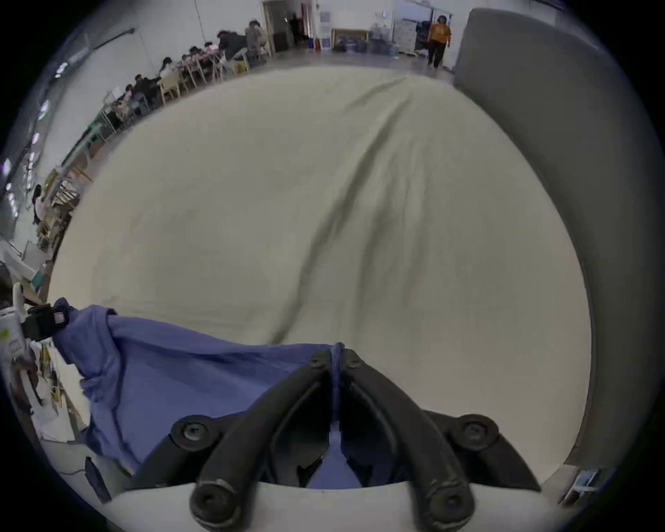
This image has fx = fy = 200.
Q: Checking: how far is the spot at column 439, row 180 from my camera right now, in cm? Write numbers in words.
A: twenty-six centimetres
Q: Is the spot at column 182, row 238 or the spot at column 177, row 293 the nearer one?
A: the spot at column 177, row 293
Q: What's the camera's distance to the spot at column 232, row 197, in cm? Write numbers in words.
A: twenty-five centimetres
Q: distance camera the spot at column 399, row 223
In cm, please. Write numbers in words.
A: twenty-three centimetres
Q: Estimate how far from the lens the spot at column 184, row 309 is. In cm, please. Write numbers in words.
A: nineteen centimetres
